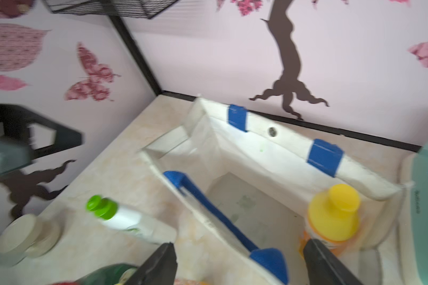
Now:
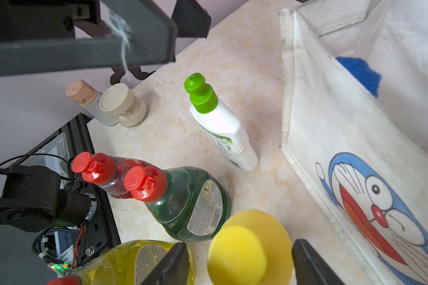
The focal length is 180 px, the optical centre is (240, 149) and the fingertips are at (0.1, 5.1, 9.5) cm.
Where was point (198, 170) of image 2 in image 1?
[113, 267]
